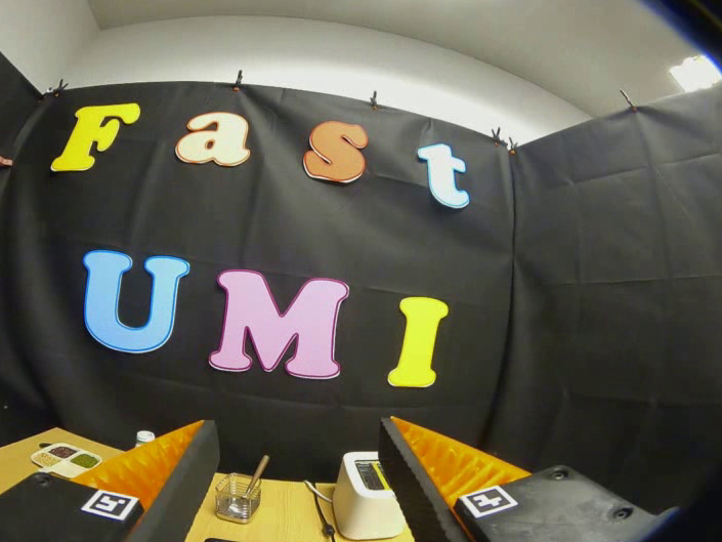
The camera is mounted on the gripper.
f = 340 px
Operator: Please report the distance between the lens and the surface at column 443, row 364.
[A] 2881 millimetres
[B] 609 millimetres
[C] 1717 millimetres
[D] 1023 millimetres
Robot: [D] 1023 millimetres
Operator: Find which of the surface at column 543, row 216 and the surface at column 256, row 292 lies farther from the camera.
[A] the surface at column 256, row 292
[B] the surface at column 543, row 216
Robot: [B] the surface at column 543, row 216
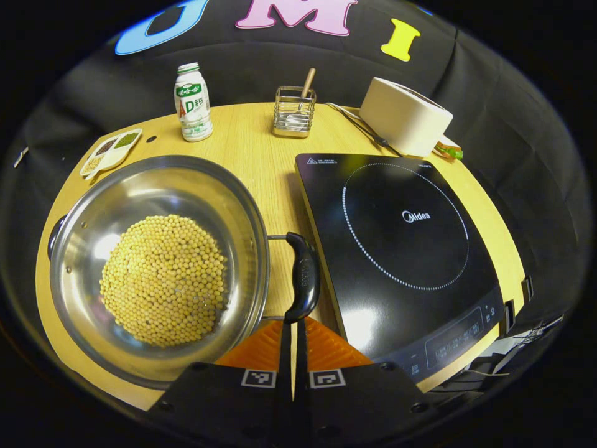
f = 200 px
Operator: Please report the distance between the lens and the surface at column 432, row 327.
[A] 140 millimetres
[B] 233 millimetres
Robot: [A] 140 millimetres
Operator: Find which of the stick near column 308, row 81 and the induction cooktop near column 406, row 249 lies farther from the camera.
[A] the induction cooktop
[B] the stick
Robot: [B] the stick
